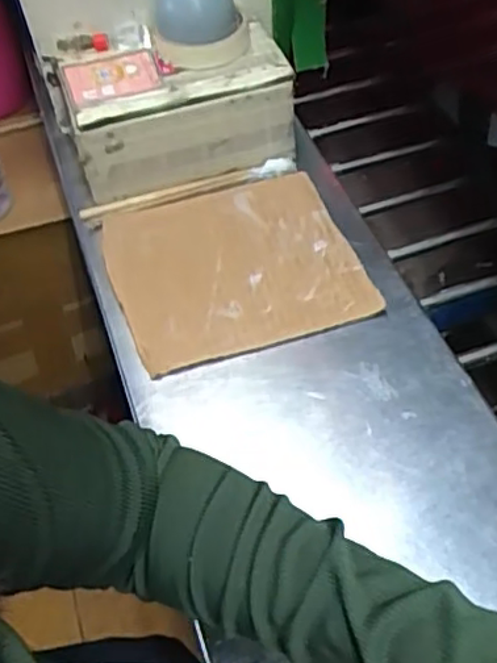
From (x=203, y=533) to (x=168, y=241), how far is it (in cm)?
36.3

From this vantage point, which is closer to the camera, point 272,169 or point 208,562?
point 208,562

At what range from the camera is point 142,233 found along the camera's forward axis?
2.173ft

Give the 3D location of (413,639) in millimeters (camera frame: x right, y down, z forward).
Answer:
(60, 112, 270)

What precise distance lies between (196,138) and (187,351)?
0.205 m

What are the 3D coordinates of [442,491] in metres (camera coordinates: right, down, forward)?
(0.126, 0.104, 0.482)

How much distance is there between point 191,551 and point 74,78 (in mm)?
462

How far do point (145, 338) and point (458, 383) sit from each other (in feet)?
0.783

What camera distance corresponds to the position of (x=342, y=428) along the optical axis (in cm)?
51.5

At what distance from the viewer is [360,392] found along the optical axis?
0.534m

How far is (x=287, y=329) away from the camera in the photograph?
1.885 ft

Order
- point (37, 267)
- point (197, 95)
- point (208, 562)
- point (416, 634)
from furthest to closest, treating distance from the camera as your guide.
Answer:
point (37, 267), point (197, 95), point (208, 562), point (416, 634)

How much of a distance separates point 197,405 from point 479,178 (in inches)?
14.89

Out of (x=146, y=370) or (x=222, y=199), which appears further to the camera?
(x=222, y=199)

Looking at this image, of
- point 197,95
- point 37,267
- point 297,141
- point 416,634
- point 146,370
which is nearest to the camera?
point 416,634

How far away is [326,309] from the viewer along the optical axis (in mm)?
579

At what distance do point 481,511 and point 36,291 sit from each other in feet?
1.994

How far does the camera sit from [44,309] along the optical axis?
92.4 cm

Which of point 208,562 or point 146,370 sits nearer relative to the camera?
point 208,562

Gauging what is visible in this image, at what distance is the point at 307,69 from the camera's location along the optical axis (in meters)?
0.792

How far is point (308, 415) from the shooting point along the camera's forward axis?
526 millimetres

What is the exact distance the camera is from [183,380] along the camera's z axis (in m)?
0.554

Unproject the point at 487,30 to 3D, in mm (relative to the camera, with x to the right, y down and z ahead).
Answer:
(302, -381, 930)
